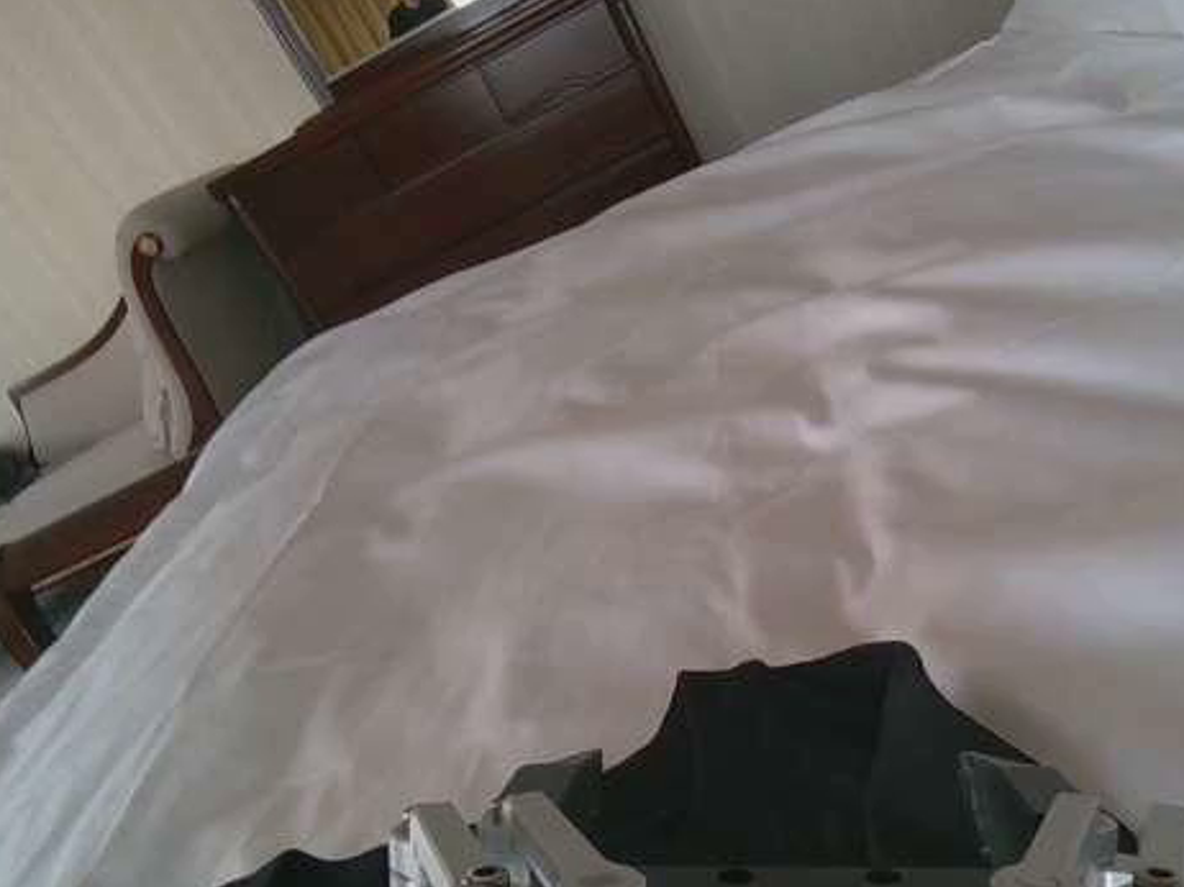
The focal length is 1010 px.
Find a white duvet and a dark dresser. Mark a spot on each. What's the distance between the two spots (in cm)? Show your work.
White duvet: at (1121, 375), depth ≈ 40.1 cm
Dark dresser: at (529, 121), depth ≈ 250.0 cm
Difference across the image ≈ 121.1 cm
Depth difference = 250.0 - 40.1 = 209.9 cm
Straight-line distance = sqrt(difference across the image^2 + depth difference^2) = sqrt(121.1^2 + 209.9^2) = 242.3 cm
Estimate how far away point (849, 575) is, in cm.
38.3
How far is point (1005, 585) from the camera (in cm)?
33.6
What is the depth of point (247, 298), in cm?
271.5
